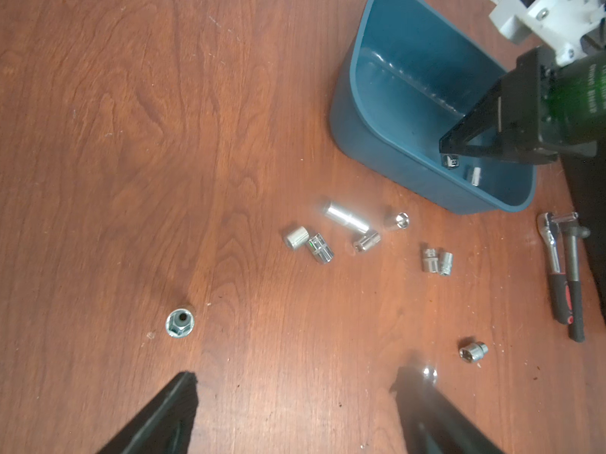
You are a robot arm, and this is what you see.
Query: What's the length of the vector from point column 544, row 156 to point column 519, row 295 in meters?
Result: 0.223 meters
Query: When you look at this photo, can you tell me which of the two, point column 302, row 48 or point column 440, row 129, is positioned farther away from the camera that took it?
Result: point column 440, row 129
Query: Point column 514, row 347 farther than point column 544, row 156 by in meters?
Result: 0.121 meters
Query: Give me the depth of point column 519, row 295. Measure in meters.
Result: 0.347 meters
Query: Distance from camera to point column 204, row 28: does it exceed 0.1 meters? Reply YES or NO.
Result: YES
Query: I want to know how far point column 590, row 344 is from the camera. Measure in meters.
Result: 0.385 meters
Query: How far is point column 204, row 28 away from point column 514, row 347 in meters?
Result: 0.500 meters
